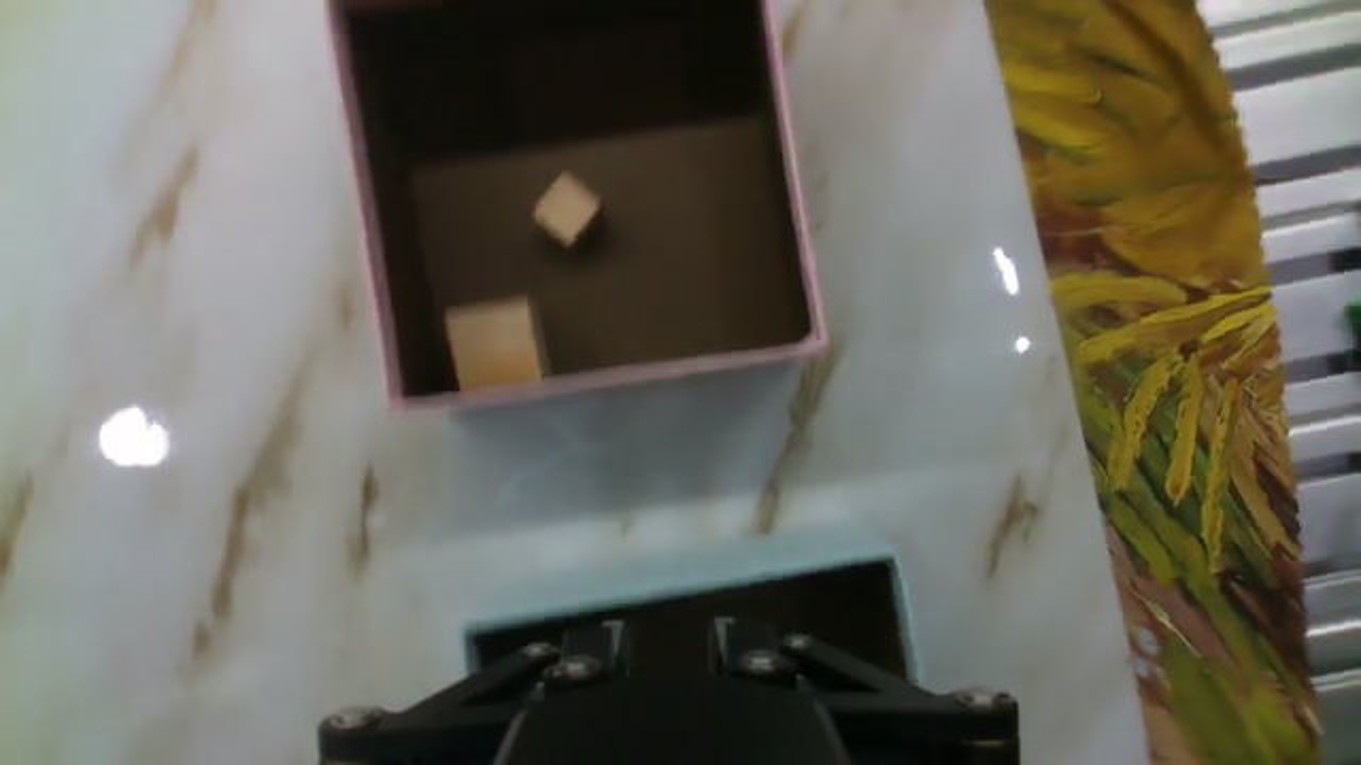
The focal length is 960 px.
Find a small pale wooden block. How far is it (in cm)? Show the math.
Position in the image: (494, 328)
Opposite edges: (452, 350), (538, 337)
Span in pixels = √((538 - 452)² + (350 - 337)²) = 87 px
Real span ≈ 3.2 cm
Distance = focal length · real span / span in pixels = 960 · 3.2 / 87 = 35.3 cm
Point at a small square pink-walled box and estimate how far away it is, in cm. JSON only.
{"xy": [507, 92], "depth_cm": 37.7}
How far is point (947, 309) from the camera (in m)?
0.379
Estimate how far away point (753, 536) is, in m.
0.379
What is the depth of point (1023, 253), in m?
0.379
